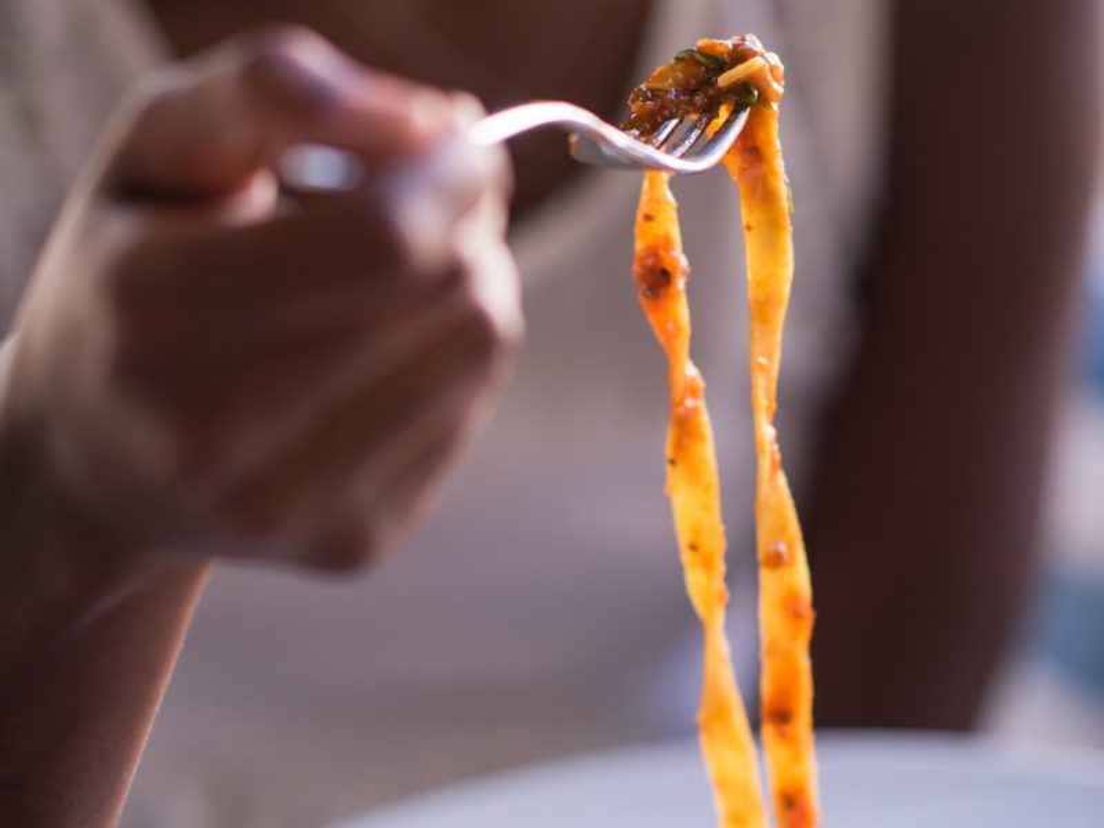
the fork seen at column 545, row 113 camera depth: 42.9cm
